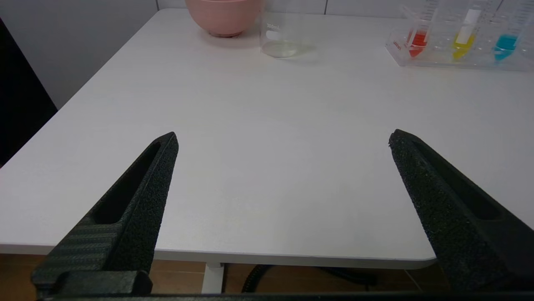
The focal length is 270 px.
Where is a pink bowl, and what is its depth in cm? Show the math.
Location: (225, 14)
Opposite edges: (192, 18), (256, 18)
Size in pixels = 256 − 192 = 64 px
Physical size ≈ 12.0 cm
Distance = focal length × physical size ÷ size in pixels = 270 × 12.0 ÷ 64 = 50.6 cm
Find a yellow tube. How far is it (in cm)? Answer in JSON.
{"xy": [464, 36], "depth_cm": 46.0}
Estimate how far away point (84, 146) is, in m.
0.296
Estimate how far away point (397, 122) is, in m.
0.343
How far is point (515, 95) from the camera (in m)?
0.395
